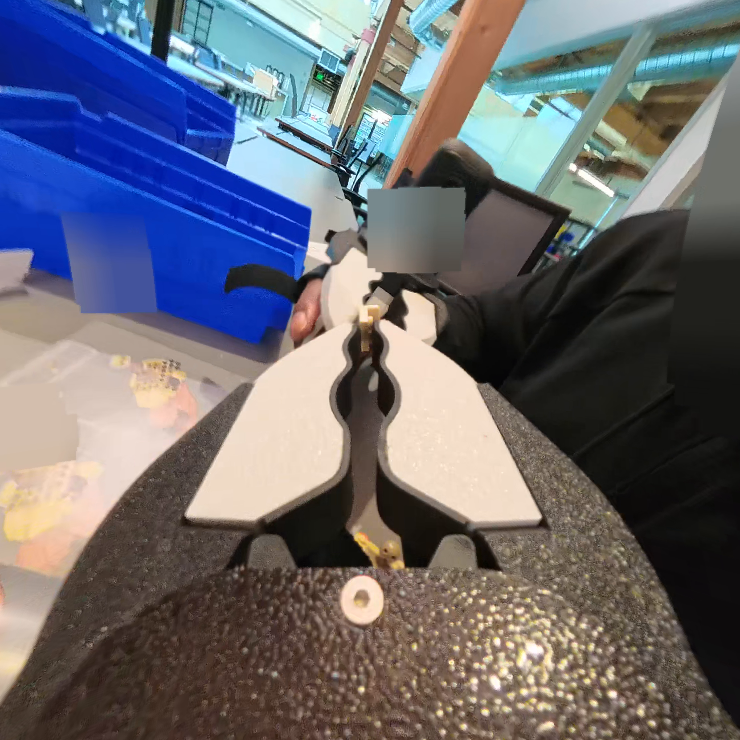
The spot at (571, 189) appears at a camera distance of 155 in.
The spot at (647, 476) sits 11 in from the camera.
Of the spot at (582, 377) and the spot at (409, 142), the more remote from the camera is the spot at (409, 142).
